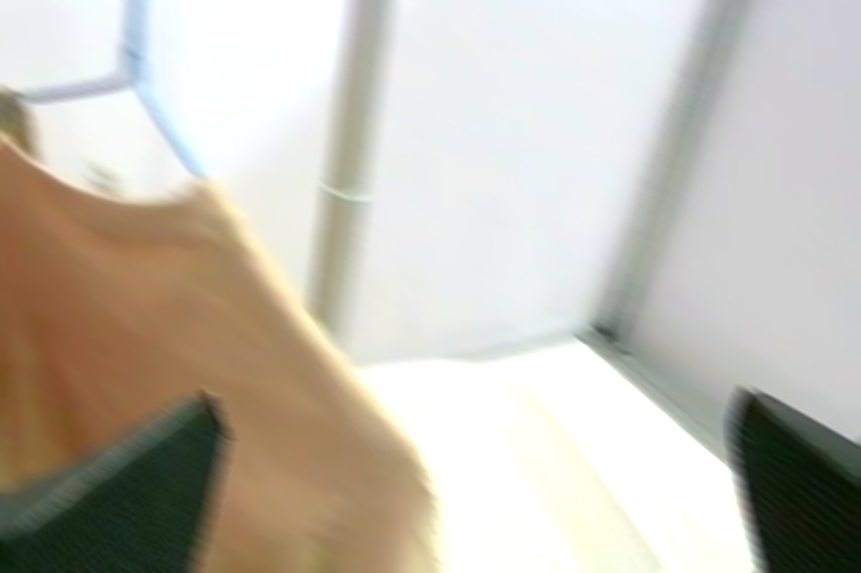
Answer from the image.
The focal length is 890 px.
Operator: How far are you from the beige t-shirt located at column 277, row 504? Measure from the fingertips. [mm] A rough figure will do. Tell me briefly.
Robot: It measures 252 mm.
